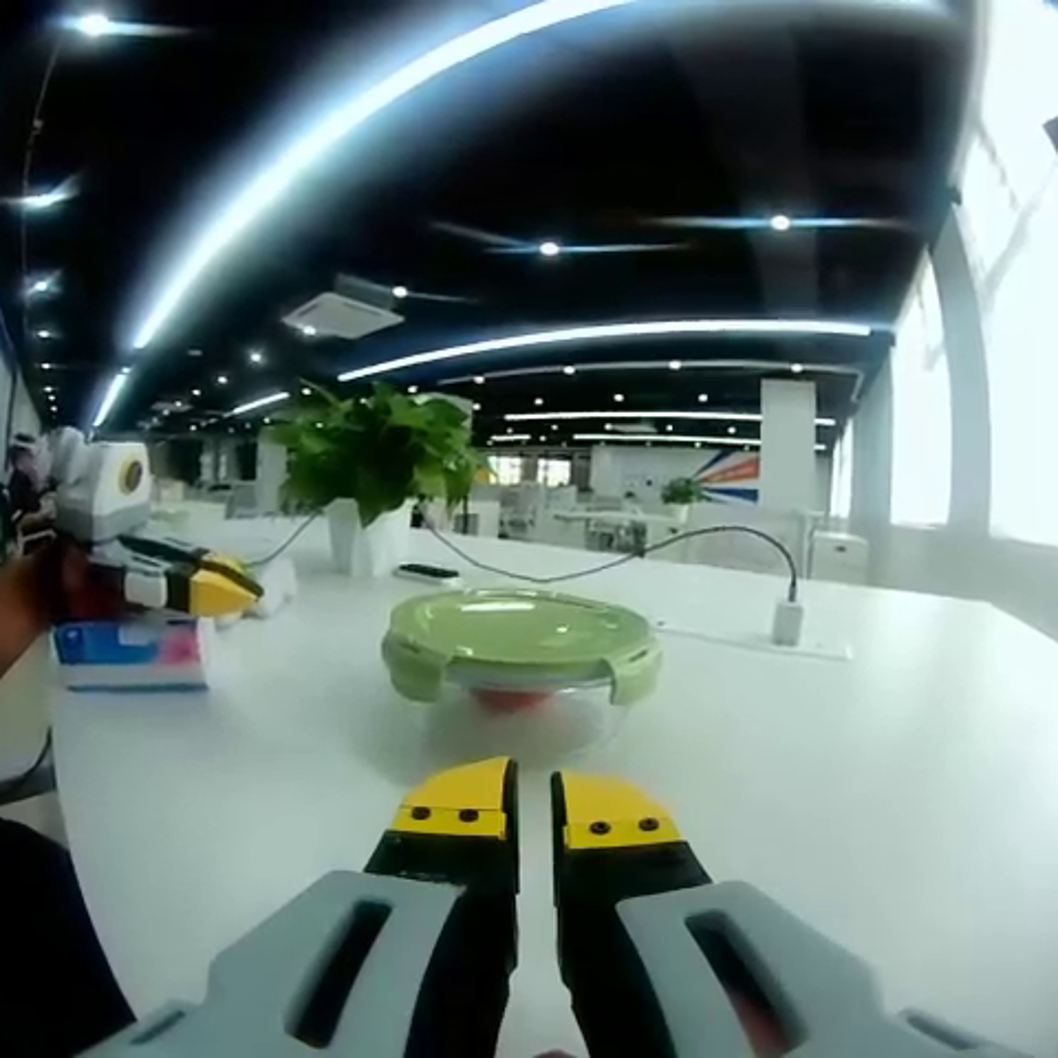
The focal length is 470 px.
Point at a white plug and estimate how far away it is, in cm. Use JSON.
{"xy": [787, 618], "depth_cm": 48.0}
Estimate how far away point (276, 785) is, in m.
0.185
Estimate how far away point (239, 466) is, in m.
4.883
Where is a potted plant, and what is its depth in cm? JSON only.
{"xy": [371, 452], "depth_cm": 64.0}
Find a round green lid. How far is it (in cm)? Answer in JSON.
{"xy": [616, 649], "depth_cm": 24.2}
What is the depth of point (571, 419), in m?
5.183
